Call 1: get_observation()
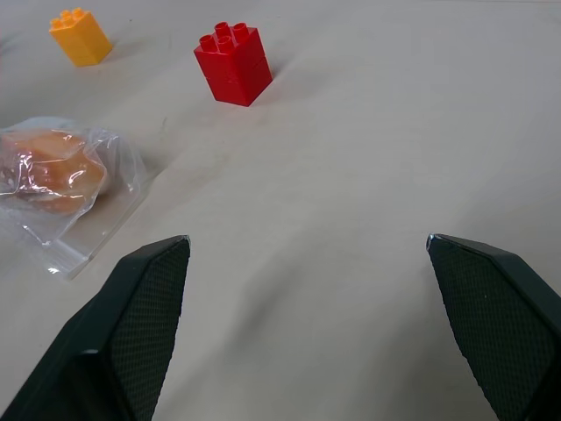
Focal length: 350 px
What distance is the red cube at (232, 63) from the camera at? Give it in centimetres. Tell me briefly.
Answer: It's about 20.8 centimeters away.
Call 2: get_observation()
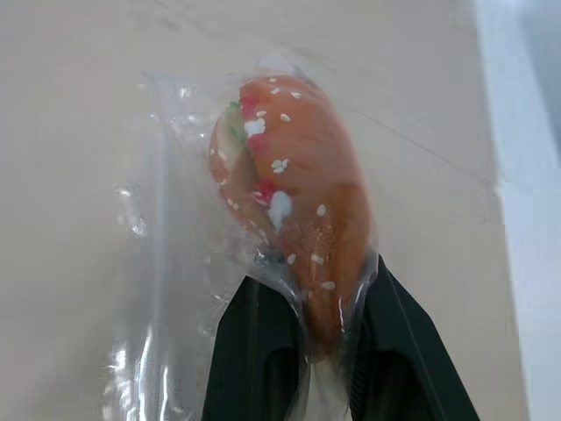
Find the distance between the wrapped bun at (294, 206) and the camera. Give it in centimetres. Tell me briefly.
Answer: The camera is 6.7 centimeters from the wrapped bun at (294, 206).
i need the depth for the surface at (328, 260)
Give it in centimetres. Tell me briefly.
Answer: It's 6.5 centimeters away.
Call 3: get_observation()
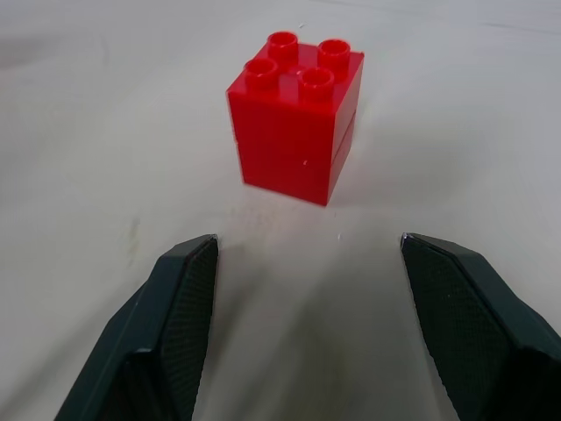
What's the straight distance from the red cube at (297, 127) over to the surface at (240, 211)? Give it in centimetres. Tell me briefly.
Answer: Straight line: 3.5 centimeters.
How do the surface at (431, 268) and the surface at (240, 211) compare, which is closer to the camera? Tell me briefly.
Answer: The surface at (431, 268) is closest.
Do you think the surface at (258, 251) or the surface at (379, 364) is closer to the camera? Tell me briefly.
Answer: The surface at (379, 364) is closer to the camera.
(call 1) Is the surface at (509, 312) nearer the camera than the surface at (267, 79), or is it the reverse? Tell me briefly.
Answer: The surface at (509, 312) is nearer the lens.
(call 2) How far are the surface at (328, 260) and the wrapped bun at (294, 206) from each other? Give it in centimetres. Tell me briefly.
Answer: The distance is about 1.2 centimeters.
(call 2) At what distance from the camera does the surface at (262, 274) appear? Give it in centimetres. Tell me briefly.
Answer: Close to 6.8 centimeters.
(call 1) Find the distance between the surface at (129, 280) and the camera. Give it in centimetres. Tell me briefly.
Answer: Somewhere near 6.8 centimeters.
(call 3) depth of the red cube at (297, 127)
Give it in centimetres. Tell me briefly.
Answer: The camera is 9.5 centimeters from the red cube at (297, 127).
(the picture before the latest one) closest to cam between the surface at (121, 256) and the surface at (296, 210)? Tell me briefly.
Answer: The surface at (296, 210), by the look of it.
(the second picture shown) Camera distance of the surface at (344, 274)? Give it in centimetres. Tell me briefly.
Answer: Roughly 6.5 centimeters from the viewpoint.
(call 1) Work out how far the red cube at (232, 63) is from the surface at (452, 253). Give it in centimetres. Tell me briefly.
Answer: I get 17.0 centimeters.
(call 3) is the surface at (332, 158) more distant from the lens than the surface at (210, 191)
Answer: No
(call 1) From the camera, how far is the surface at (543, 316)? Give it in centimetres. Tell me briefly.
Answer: Maybe 6.1 centimeters.
